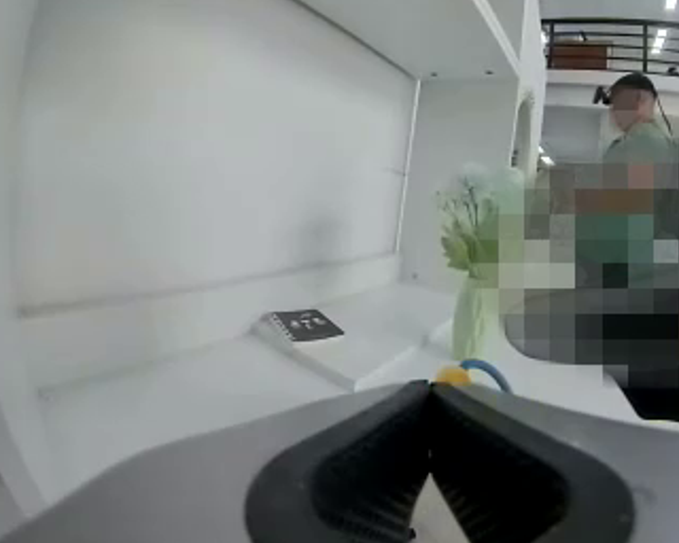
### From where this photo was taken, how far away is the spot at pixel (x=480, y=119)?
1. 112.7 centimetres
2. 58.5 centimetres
2

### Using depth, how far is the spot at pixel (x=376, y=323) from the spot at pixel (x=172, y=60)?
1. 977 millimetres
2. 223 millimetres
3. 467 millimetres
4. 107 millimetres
3

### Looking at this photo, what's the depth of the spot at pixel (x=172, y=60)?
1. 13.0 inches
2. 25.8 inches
1

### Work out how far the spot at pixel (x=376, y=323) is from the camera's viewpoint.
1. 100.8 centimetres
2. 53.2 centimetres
2

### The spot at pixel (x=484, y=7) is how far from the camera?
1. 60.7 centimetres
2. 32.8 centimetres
2

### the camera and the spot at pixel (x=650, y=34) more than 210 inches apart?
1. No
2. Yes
1

